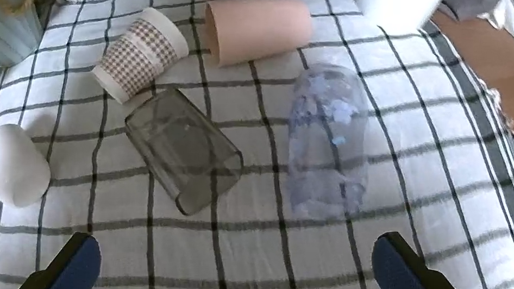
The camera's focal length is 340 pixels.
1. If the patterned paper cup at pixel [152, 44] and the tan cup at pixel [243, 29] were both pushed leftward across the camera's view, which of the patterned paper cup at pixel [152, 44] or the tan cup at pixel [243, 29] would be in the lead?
the patterned paper cup
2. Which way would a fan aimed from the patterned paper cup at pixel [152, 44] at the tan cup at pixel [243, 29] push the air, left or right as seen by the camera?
right
